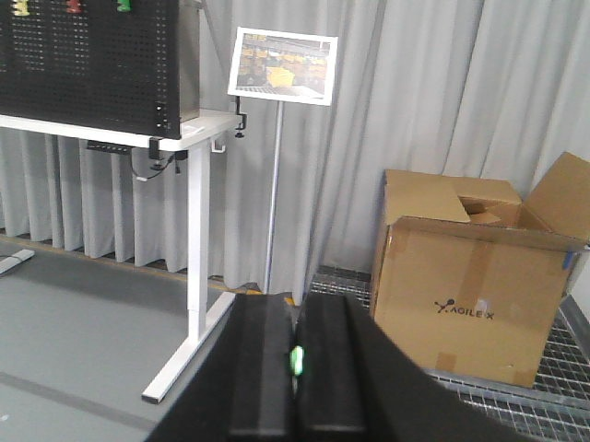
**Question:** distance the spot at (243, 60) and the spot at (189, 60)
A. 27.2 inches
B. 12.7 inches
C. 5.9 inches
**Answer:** C

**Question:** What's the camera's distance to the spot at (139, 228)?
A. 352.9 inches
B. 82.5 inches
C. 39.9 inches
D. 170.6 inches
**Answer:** B

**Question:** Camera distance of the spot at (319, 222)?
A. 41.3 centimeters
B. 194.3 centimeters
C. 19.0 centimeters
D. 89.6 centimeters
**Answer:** B

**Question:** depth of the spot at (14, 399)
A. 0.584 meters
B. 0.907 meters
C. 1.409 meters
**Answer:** C

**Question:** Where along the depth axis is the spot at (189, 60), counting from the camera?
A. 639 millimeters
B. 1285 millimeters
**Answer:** B

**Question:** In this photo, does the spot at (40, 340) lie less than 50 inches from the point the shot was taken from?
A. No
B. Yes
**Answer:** A

